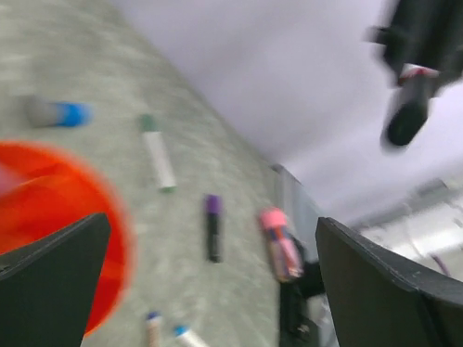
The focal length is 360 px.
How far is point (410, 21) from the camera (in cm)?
24.4
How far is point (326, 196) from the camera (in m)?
0.92
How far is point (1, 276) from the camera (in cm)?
8.2
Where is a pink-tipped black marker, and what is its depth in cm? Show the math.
Pixel: (213, 200)
Edges: (213, 195), (213, 261)
Size in the image = 261 - 195 = 66 px
Actual size ≈ 10.3 cm
Distance from the camera = focal length × actual size / size in the image = 360 × 10.3 / 66 = 56.2 cm
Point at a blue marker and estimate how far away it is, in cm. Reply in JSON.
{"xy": [185, 335], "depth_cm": 41.8}
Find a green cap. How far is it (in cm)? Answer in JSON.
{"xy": [147, 122], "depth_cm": 53.0}
